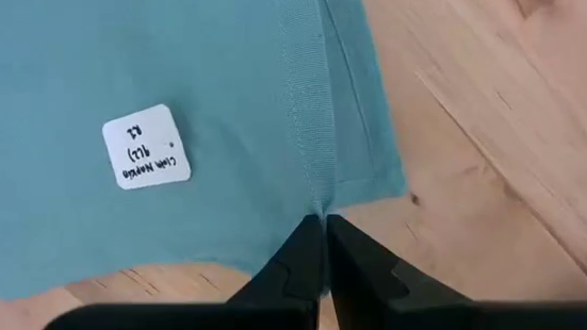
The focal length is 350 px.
(1) Depth estimate for the surface at (574, 226), please. Report lengths in millimeters. Roughly is fine. Answer in JSON.
Solution: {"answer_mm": 183}
(2) Depth estimate for the surface at (367, 125), please. Report lengths in millimeters. Roughly is fine. Answer in JSON.
Solution: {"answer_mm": 169}
(3) Depth estimate for the surface at (148, 159), please. Report lengths in millimeters. Roughly is fine. Answer in JSON.
Solution: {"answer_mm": 172}
(4) Depth estimate for the surface at (511, 124), please. Report lengths in millimeters. Roughly is fine. Answer in JSON.
Solution: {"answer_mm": 171}
(5) Depth estimate for the surface at (391, 193), please. Report lengths in millimeters. Roughly is fine. Answer in JSON.
Solution: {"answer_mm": 179}
(6) Depth estimate for the surface at (51, 249), please. Report lengths in millimeters. Roughly is fine. Answer in JSON.
Solution: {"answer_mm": 188}
